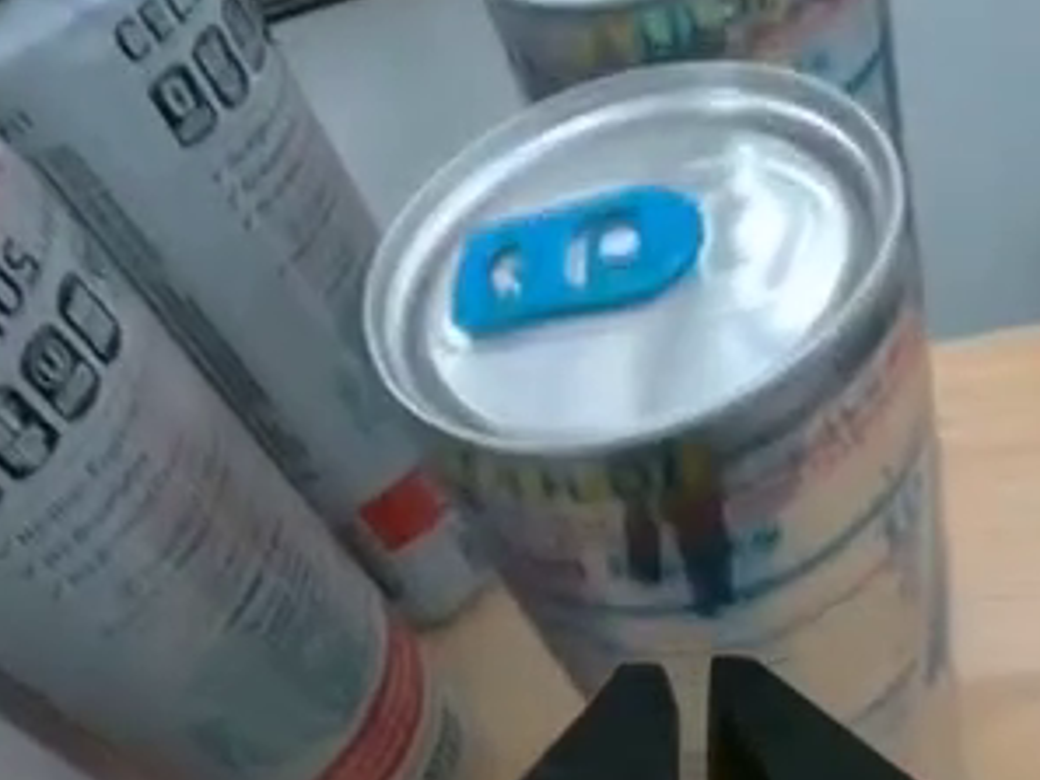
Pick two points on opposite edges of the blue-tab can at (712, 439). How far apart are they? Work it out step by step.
Physical size ≈ 5.2 cm
Endpoints: (437, 471), (931, 415)
Apparent size = √((931 − 437)² + (471 − 415)²) = 497 px
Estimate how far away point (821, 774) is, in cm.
7.7
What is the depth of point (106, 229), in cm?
16.6
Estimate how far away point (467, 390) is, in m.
0.11
